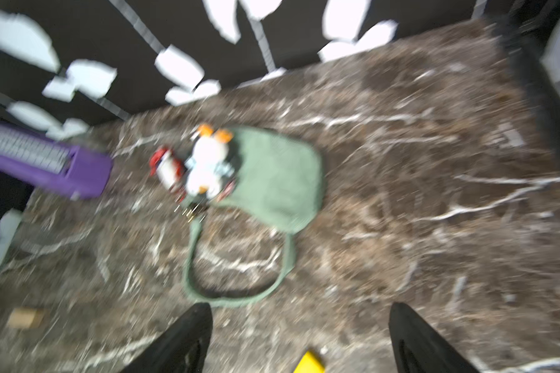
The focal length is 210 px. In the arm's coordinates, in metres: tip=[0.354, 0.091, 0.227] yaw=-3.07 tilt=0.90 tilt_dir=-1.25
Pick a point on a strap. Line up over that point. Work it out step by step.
Strap: at (217, 301)
Where the gripper would land: (346, 294)
Offset right in the image ≈ -0.199 m
Offset up in the image ≈ -0.014 m
Image right, in the arm's axes = (cos(yaw), sin(yaw)) = (cos(-3.07), sin(-3.07)) = (-0.997, -0.072)
Image up, in the arm's axes = (-sin(yaw), cos(yaw)) = (0.072, -0.997)
Move = offset right · image right + offset up · image up = -0.199 · (-0.997, -0.072) + (-0.014) · (0.072, -0.997) = (0.197, 0.028) m
Goal = tip + move = (0.354, 0.091) + (0.197, 0.028) = (0.551, 0.119) m
Length of the move = √(0.197² + 0.028²) = 0.199 m
Lined up to begin with (within 0.02 m)? 0.199 ≥ 0.02, so no
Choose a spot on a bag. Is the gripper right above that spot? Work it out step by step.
Bag: at (278, 192)
Where the gripper would land: (346, 294)
Offset right in the image ≈ -0.097 m
Offset up in the image ≈ 0.141 m
Image right, in the arm's axes = (cos(yaw), sin(yaw)) = (cos(-3.07), sin(-3.07)) = (-0.997, -0.072)
Image up, in the arm's axes = (-sin(yaw), cos(yaw)) = (0.072, -0.997)
Move = offset right · image right + offset up · image up = -0.097 · (-0.997, -0.072) + 0.141 · (0.072, -0.997) = (0.107, -0.134) m
Goal = tip + move = (0.354, 0.091) + (0.107, -0.134) = (0.461, -0.043) m
Length of the move = √(0.107² + (-0.134)²) = 0.171 m
Lined up (within 0.02 m)? 0.171 ≥ 0.02, so no
